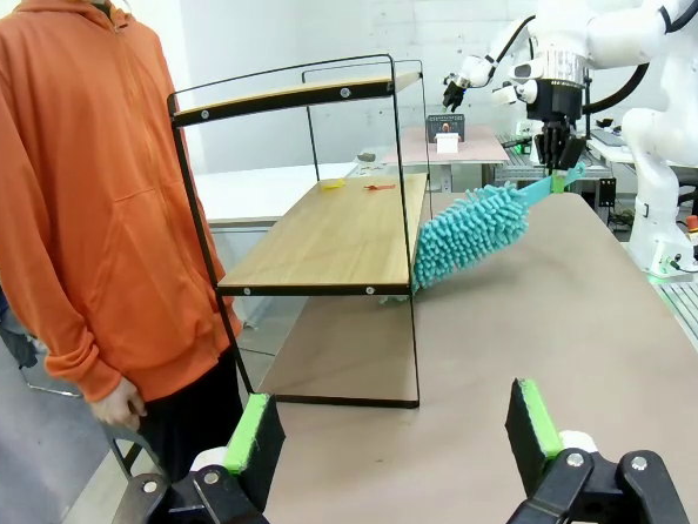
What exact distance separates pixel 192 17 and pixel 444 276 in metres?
1.904

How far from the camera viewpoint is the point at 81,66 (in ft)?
1.516

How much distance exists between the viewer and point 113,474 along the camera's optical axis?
1.349 meters

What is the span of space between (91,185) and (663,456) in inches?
29.81

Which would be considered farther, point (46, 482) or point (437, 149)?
point (437, 149)

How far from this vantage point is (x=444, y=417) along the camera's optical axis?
0.436 metres

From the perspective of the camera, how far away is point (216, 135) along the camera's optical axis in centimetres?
208.8

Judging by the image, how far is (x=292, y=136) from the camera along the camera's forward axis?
3088mm

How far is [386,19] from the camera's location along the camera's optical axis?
316.0 centimetres

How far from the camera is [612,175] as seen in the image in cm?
179.1

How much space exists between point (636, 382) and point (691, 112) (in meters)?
0.670

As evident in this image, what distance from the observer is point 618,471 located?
79 mm

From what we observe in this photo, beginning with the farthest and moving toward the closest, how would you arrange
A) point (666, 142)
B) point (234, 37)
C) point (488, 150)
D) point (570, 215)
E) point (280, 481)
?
point (234, 37) > point (488, 150) > point (570, 215) > point (666, 142) > point (280, 481)

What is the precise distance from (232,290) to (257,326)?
1.899 metres

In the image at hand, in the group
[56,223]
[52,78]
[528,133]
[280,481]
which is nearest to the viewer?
[280,481]

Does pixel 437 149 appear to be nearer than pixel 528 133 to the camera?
Yes

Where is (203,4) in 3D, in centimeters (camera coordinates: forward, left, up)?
(185.8, 76.7, 135.3)

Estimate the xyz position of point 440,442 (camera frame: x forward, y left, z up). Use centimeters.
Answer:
(40.5, -9.3, -18.6)

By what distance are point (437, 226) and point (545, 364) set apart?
266 millimetres

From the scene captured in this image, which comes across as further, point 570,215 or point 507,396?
point 570,215

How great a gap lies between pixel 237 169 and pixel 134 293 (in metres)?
1.867

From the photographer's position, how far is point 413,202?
0.590 m

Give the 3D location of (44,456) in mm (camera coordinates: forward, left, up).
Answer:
(1257, 1227, -766)
